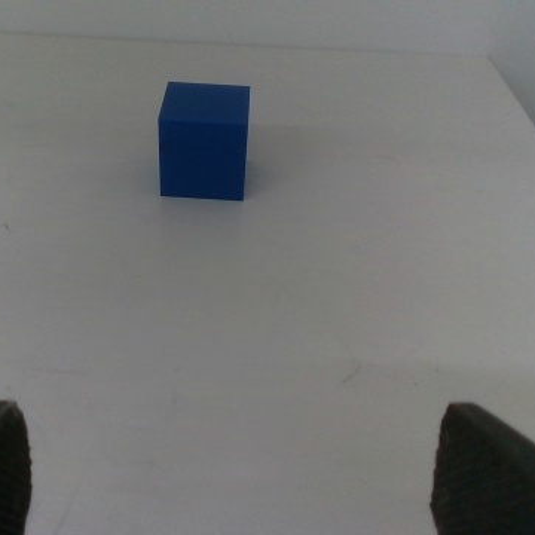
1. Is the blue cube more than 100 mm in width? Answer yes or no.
no
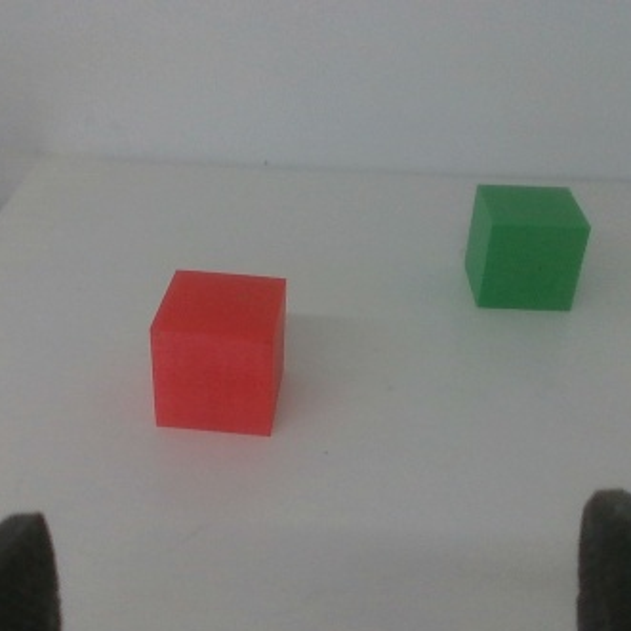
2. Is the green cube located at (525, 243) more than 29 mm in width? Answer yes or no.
yes
